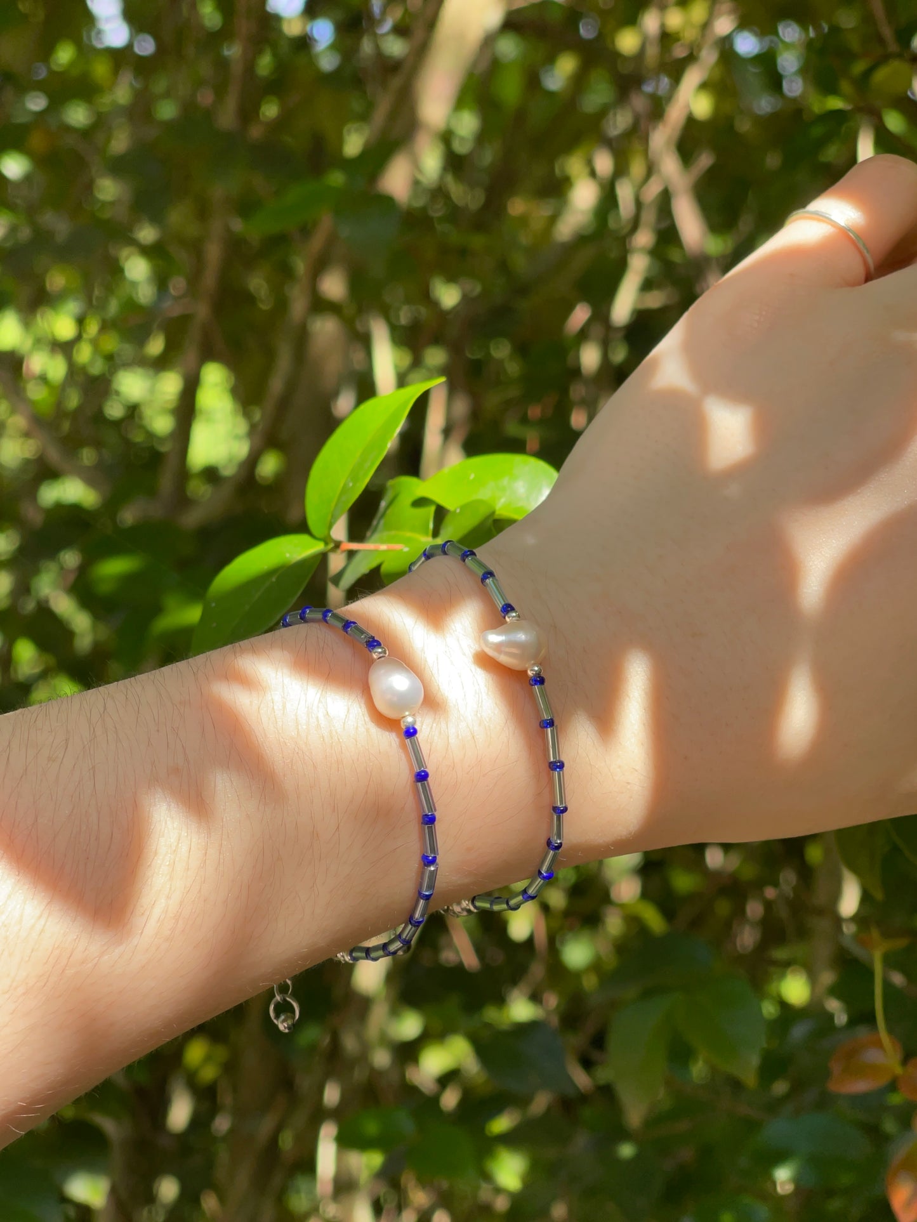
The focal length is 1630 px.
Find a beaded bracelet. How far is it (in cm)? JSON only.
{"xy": [395, 707], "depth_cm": 25.1}
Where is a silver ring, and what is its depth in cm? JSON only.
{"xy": [843, 229], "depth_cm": 29.2}
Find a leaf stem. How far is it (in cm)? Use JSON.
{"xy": [882, 1006], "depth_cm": 36.1}
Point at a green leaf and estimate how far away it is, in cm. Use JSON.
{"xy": [355, 455], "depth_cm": 27.7}
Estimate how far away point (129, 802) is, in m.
0.24
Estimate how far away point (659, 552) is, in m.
0.27
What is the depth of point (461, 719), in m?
0.26
